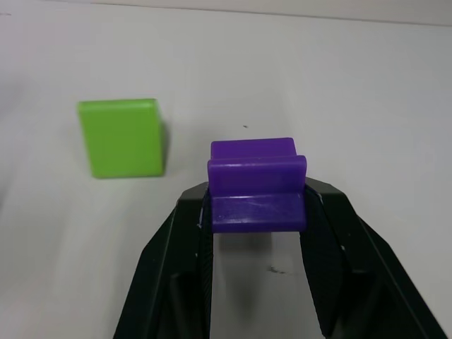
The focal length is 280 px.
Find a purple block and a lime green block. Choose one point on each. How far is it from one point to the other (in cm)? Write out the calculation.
Purple block: pixel (256, 176), depth: about 8.4 cm
Lime green block: pixel (123, 131), depth: about 11.9 cm
Offset in the image plane: about 5.7 cm
Depth offset = 11.9 - 8.4 = 3.5 cm
Distance = sqrt(offset in the image plane^2 + depth offset^2) = sqrt(5.7^2 + 3.5^2) = 6.7 cm
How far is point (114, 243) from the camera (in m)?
0.114
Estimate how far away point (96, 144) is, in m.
0.121
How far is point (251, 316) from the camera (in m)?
0.098
